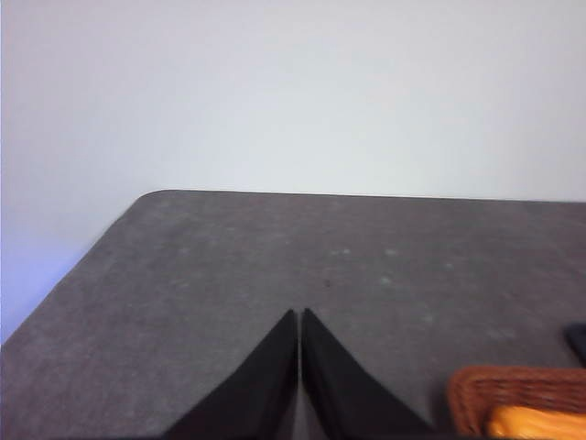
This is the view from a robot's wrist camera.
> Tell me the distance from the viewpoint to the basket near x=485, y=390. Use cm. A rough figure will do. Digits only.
35
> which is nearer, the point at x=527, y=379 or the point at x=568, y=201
point at x=527, y=379
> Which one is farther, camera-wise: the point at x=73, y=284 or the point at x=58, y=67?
point at x=58, y=67
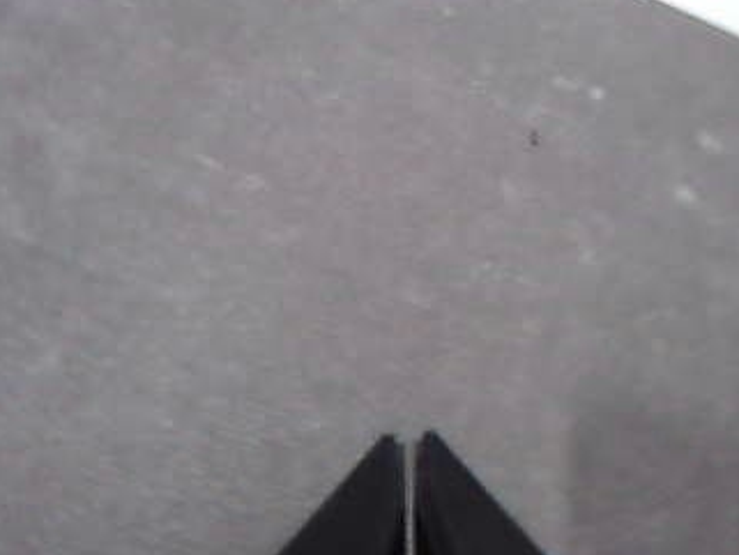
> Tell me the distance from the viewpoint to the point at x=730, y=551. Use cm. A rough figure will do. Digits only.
32
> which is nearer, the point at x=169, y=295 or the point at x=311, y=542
point at x=311, y=542
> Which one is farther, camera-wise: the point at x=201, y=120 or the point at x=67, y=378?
point at x=201, y=120
